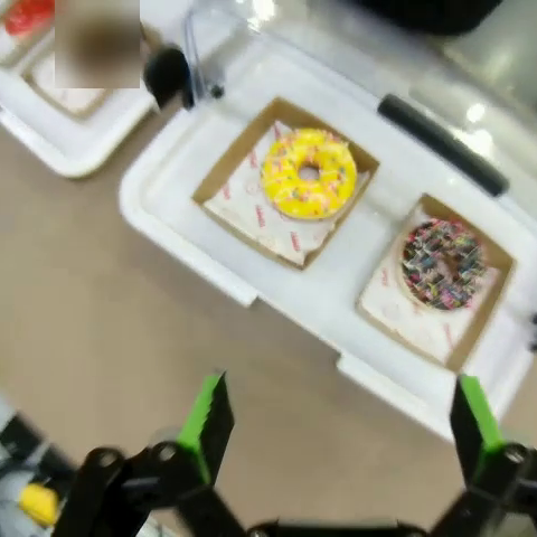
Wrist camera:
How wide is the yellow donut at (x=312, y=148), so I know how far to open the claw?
9.1 centimetres wide.

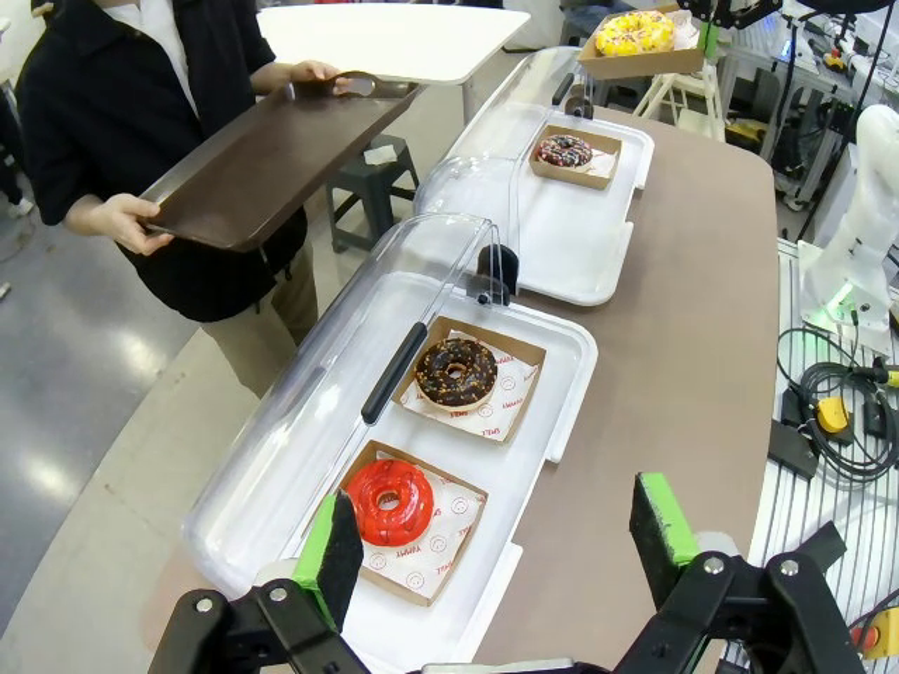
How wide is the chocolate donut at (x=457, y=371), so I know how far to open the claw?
9.6 centimetres wide.

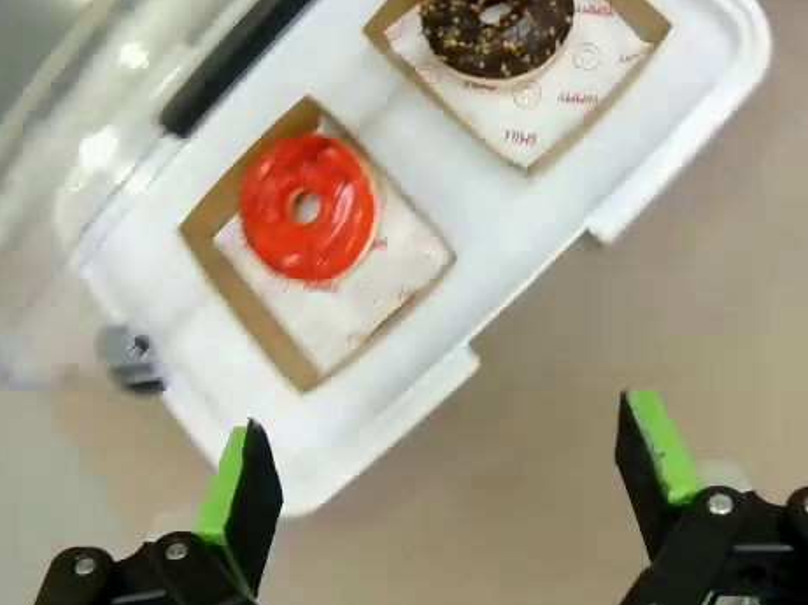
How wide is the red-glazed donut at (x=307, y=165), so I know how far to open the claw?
8.2 centimetres wide.

